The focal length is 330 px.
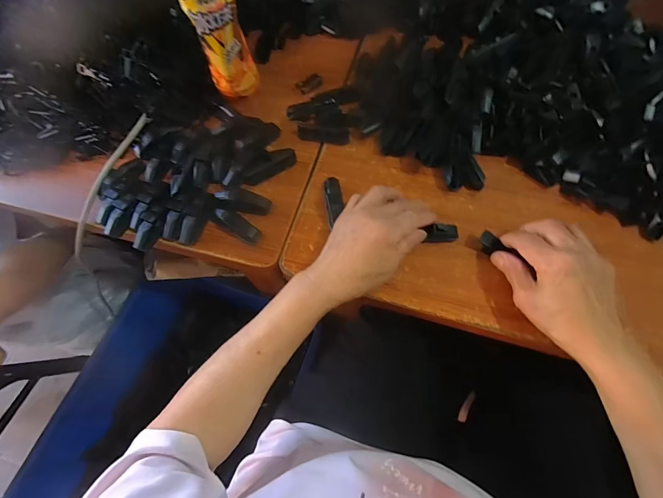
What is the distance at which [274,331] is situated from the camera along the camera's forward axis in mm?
314

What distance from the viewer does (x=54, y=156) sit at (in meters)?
0.49

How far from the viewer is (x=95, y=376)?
0.68 m

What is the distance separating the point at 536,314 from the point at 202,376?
1.071 feet

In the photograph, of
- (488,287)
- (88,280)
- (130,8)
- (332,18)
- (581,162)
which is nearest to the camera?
(488,287)

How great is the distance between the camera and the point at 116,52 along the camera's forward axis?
475 mm

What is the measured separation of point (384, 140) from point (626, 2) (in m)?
0.50

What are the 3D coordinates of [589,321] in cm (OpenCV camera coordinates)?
(22.5, 6.3, 28.8)

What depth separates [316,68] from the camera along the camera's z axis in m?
0.54

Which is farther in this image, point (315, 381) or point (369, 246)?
point (315, 381)

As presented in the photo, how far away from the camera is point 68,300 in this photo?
805 mm

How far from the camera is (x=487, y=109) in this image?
432mm

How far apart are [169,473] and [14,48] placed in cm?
62.6

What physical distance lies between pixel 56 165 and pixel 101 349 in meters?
0.39

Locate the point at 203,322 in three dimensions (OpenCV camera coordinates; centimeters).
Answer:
(-32.4, 18.7, 84.0)

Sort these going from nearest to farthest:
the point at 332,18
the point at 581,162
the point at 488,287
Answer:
the point at 488,287 → the point at 581,162 → the point at 332,18

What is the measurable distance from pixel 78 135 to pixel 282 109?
289 millimetres

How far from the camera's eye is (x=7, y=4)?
484mm

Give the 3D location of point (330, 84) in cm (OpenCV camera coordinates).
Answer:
(-0.2, -25.7, 51.8)

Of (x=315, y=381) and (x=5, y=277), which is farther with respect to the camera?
(x=5, y=277)

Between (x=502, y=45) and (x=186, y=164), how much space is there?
454mm

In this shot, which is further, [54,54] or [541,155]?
[54,54]

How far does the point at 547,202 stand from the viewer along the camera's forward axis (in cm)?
40.7
